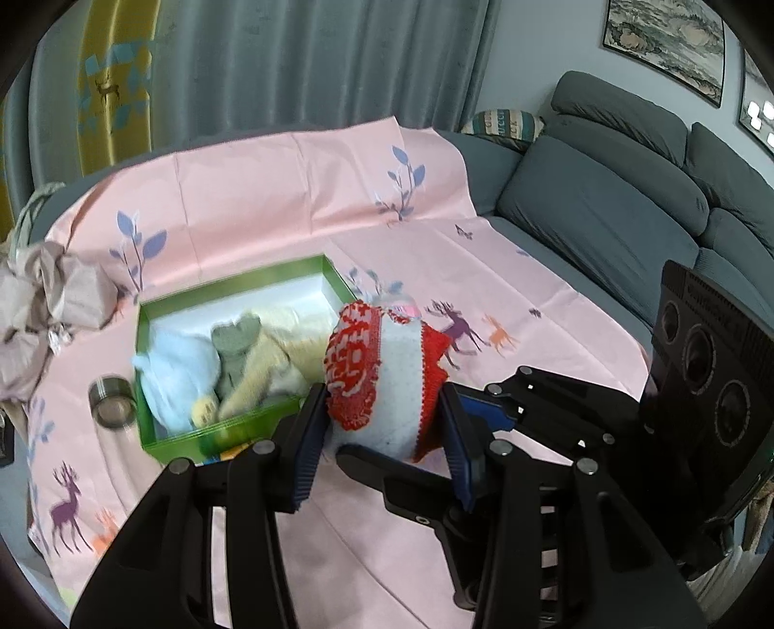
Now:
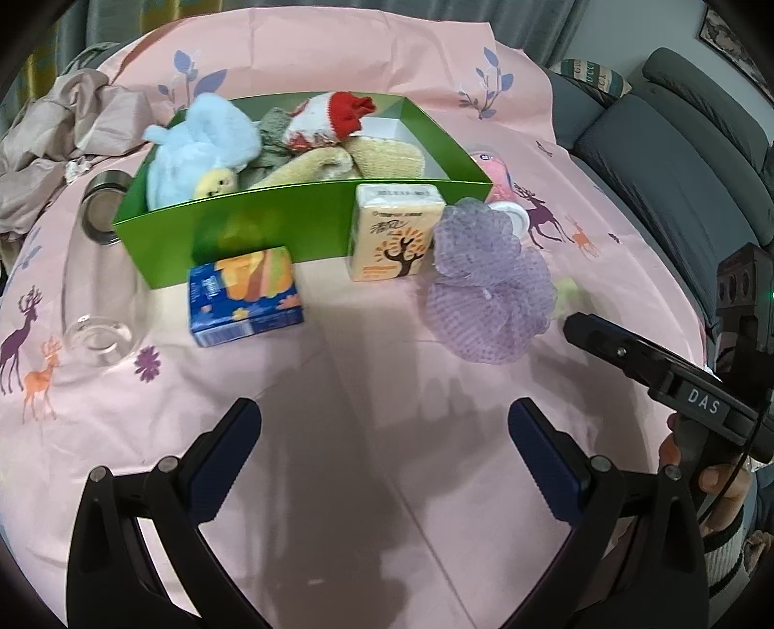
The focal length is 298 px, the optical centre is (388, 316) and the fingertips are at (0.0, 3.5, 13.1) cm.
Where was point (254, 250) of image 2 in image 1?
[243, 442]
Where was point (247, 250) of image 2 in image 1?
[238, 443]
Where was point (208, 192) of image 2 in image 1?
[201, 417]
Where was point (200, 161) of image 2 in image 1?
[186, 392]
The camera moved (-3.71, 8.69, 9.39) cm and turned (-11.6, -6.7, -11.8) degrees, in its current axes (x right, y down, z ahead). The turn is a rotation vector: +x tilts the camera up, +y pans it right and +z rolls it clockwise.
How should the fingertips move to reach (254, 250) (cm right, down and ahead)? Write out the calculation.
Match in image 1: (243, 442)
Lens distortion: too large to triangulate
Estimated depth ~ 18.6 cm
Right of the camera ~ -9.2 cm
Down from the camera ~ -4.5 cm
From the fingertips = (right, down, depth) - fingertips = (-9.2, -4.5, 18.6) - (0.0, 3.5, 13.1) = (-9.2, -8.0, 5.5) cm
Between the fingers? no
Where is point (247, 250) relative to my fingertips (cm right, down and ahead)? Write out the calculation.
Match in image 1: (238, 443)
Lens distortion: too large to triangulate
Estimated depth ~ 18.3 cm
Right of the camera ~ -9.6 cm
Down from the camera ~ -4.5 cm
From the fingertips = (right, down, depth) - fingertips = (-9.6, -4.5, 18.3) - (0.0, 3.5, 13.1) = (-9.6, -8.0, 5.2) cm
Between the fingers? no
